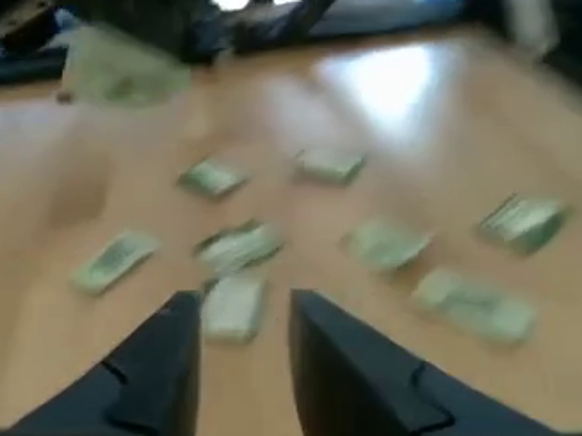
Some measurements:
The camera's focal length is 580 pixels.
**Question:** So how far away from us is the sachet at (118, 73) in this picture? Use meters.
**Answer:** about 0.278 metres

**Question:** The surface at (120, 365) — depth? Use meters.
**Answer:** about 0.070 metres

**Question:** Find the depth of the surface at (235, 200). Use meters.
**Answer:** about 0.441 metres

